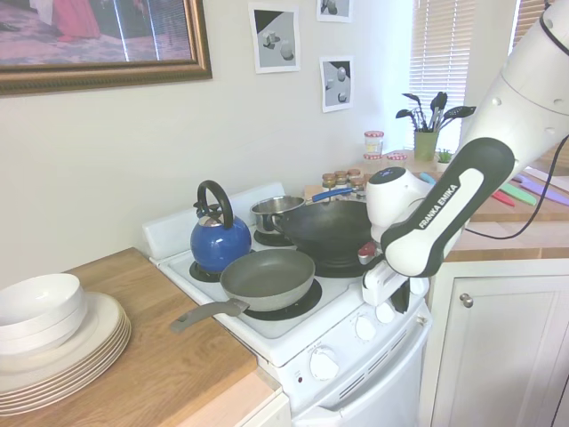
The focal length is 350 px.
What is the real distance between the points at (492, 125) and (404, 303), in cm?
46.8
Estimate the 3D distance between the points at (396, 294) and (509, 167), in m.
0.413
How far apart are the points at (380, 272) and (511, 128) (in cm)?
35.0
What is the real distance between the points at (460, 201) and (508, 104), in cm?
12.5
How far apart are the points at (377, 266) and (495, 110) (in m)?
0.356
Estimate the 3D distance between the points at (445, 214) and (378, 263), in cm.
23.0
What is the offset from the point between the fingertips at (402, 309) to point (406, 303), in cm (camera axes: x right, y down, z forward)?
0.4, -1.6, -1.6
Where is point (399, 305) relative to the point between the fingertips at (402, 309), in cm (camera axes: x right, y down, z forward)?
-1.4, -1.4, -2.3
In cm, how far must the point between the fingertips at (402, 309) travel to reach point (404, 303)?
3.1
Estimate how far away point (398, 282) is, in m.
0.719
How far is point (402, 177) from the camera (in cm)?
60.2
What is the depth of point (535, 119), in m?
0.392
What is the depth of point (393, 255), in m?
0.546
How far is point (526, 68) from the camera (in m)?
0.377
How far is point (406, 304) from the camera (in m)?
0.780
